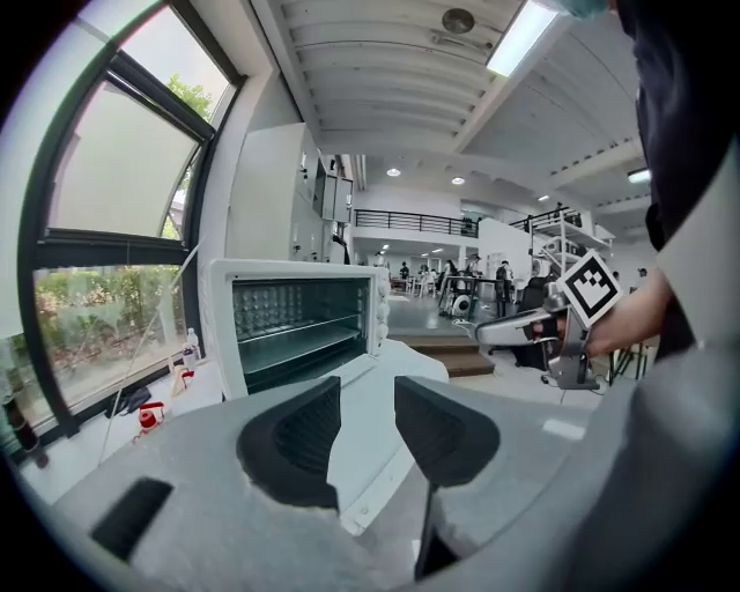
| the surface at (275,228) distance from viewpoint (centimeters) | 80 |
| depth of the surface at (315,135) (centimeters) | 176 |
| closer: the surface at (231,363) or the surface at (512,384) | surface at (231,363) |
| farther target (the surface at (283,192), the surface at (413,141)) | surface at (413,141) |
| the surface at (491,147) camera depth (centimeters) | 174 |
